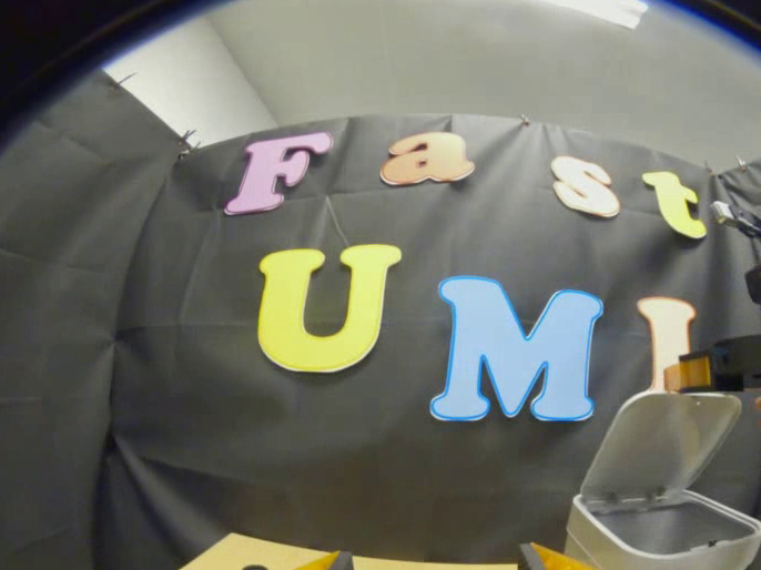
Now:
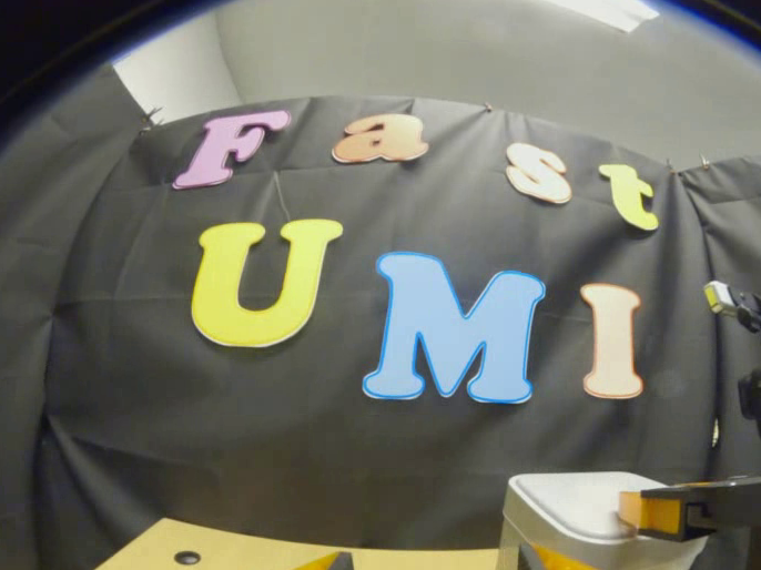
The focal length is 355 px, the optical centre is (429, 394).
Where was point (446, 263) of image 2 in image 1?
[505, 284]
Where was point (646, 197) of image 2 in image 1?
[691, 204]
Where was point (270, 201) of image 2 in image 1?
[325, 226]
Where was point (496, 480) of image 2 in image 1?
[561, 498]
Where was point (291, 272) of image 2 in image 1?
[354, 298]
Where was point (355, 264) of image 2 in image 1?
[417, 288]
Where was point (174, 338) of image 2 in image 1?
[243, 363]
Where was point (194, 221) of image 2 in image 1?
[252, 247]
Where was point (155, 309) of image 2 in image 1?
[222, 336]
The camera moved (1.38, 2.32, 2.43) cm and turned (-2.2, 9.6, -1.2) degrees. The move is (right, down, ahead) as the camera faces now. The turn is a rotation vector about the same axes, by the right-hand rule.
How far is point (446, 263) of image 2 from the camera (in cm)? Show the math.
Match in image 1: (505, 284)
Lens distortion: too large to triangulate
Depth ≈ 76.6 cm
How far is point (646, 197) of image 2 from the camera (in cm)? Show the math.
Match in image 1: (691, 204)
Lens distortion: too large to triangulate
Depth ≈ 91.5 cm
